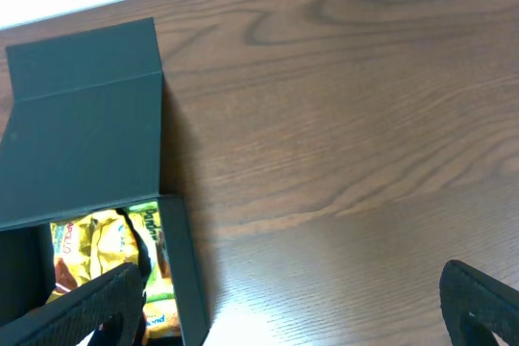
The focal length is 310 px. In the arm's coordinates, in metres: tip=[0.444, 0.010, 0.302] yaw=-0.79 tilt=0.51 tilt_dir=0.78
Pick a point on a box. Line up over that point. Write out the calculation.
Box: pixel (76, 163)
Where the gripper would land: (287, 218)
Error right in the image ≈ -0.241 m
Error up in the image ≈ 0.065 m
Image right, in the arm's axes = (cos(yaw), sin(yaw)) = (cos(-0.79), sin(-0.79)) = (0.704, -0.710)
Image up, in the arm's axes = (-sin(yaw), cos(yaw)) = (0.710, 0.704)
Move = error right × image right + error up × image up = -0.241 × (0.704, -0.710) + 0.065 × (0.710, 0.704) = (-0.124, 0.217) m
New position = tip + move = (0.444, 0.010) + (-0.124, 0.217) = (0.320, 0.227) m
Distance to move = √((-0.124)² + 0.217²) = 0.250 m
Already lined up (within 0.02 m)? 0.250 ≥ 0.02, so no
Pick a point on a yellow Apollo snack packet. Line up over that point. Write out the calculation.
Yellow Apollo snack packet: pixel (72, 232)
Where the gripper would land: (287, 218)
Error right in the image ≈ -0.258 m
Error up in the image ≈ -0.015 m
Image right, in the arm's axes = (cos(yaw), sin(yaw)) = (cos(-0.79), sin(-0.79)) = (0.704, -0.710)
Image up, in the arm's axes = (-sin(yaw), cos(yaw)) = (0.710, 0.704)
Move = error right × image right + error up × image up = -0.258 × (0.704, -0.710) + (-0.015) × (0.710, 0.704) = (-0.192, 0.173) m
New position = tip + move = (0.444, 0.010) + (-0.192, 0.173) = (0.252, 0.183) m
Distance to move = √((-0.192)² + 0.173²) = 0.258 m
Already lined up (within 0.02 m)? 0.258 ≥ 0.02, so no
